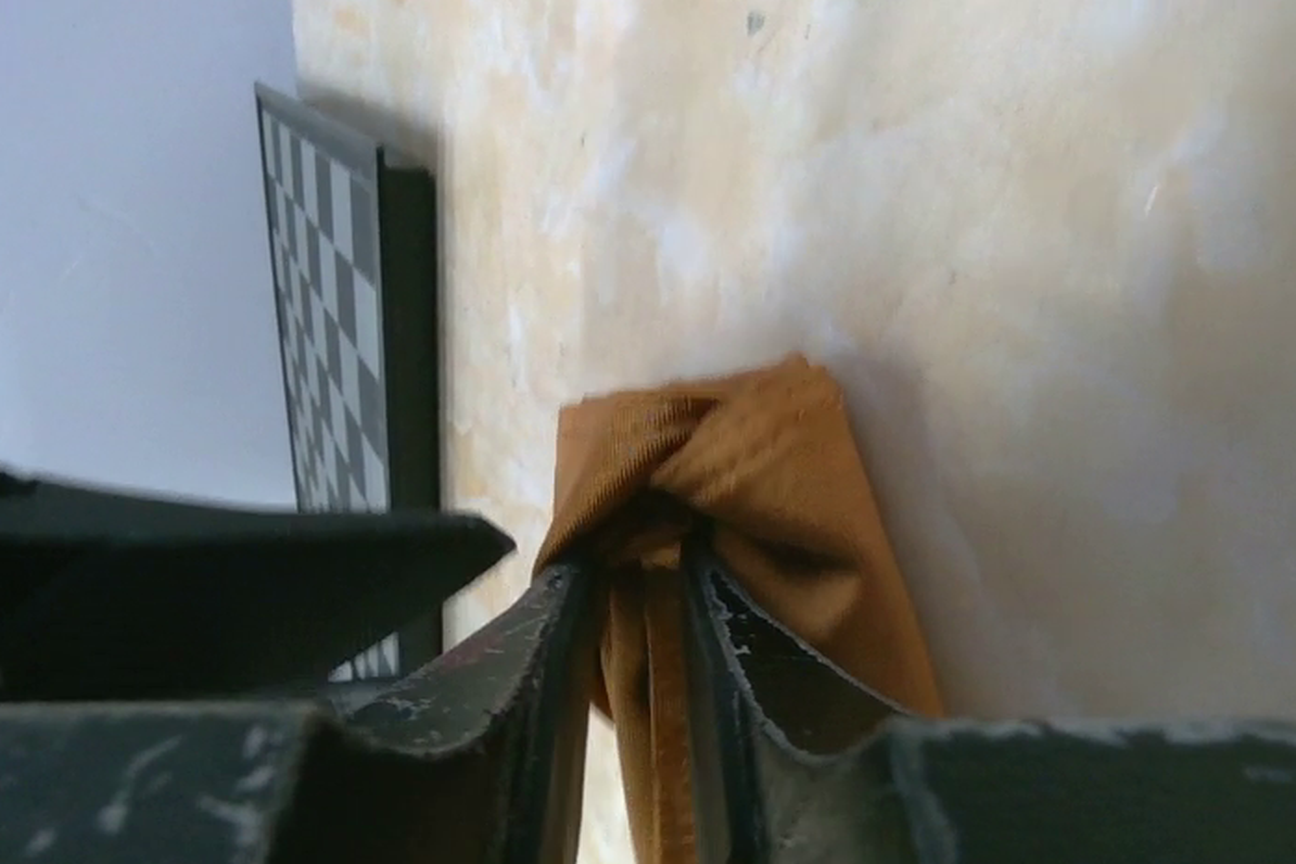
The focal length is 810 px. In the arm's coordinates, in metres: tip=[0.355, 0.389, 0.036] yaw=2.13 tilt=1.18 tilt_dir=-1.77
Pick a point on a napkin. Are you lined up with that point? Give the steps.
Napkin: pixel (742, 457)
Going straight down, the gripper lands at: (637, 555)
Gap right in the image ≈ 0.036 m
Gap up in the image ≈ 0.024 m
Image right, in the arm's axes = (cos(yaw), sin(yaw)) = (cos(2.13), sin(2.13)) = (-0.531, 0.848)
Image up, in the arm's axes = (-sin(yaw), cos(yaw)) = (-0.848, -0.531)
Move = gap right × image right + gap up × image up = 0.036 × (-0.531, 0.848) + 0.024 × (-0.848, -0.531) = (-0.039, 0.018) m
Target = tip + move = (0.355, 0.389) + (-0.039, 0.018) = (0.316, 0.407) m
Distance to move = √((-0.039)² + 0.018²) = 0.043 m
Lined up (within 0.02 m)? 0.043 ≥ 0.02, so no
